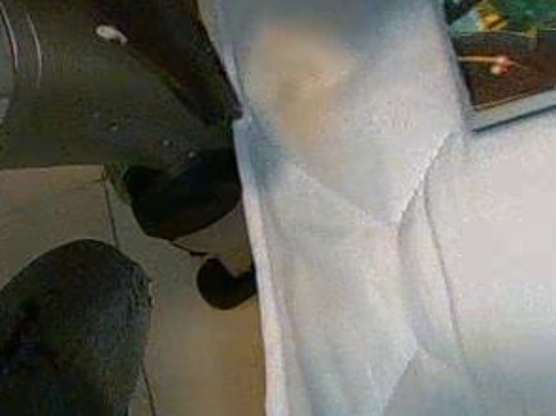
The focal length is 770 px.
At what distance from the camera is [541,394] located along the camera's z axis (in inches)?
8.07

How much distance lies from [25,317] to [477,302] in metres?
0.16

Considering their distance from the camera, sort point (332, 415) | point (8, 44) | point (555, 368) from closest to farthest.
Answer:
point (555, 368) → point (332, 415) → point (8, 44)

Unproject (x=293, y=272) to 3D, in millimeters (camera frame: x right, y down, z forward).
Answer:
(5, 22, 263)

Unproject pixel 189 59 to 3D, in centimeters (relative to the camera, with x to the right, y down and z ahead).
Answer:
(-2.3, -3.9, 20.7)

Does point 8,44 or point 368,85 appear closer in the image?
point 368,85

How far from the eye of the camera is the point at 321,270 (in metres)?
0.25

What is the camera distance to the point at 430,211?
9.01 inches

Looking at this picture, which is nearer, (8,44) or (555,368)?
(555,368)

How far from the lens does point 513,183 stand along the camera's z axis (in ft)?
0.71

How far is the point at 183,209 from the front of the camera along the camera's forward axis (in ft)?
1.62

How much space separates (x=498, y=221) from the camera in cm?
21.7

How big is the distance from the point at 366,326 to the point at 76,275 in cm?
15.8

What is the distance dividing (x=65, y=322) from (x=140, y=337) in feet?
0.07

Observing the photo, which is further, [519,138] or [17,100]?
[17,100]

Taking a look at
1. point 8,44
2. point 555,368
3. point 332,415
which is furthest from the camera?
point 8,44

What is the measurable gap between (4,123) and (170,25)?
0.16 meters

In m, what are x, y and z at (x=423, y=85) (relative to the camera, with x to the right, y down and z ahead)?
(0.045, -0.037, 0.234)

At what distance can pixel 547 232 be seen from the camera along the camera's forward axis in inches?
8.28

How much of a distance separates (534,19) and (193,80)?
0.10 metres

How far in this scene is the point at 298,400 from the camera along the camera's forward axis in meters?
0.26

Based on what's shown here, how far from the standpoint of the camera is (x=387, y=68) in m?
0.24

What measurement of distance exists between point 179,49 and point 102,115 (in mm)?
179
